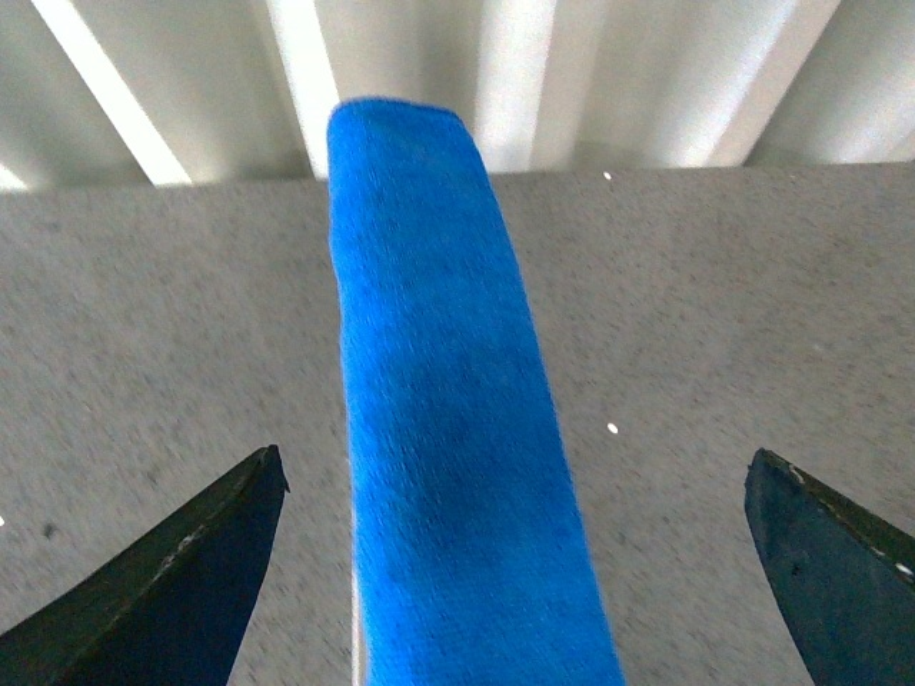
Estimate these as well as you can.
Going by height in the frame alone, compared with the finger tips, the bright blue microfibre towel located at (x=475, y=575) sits lower.
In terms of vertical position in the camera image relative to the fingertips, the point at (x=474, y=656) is further down.
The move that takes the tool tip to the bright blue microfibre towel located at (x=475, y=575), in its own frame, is 3 mm left, 82 mm down and 43 mm forward.
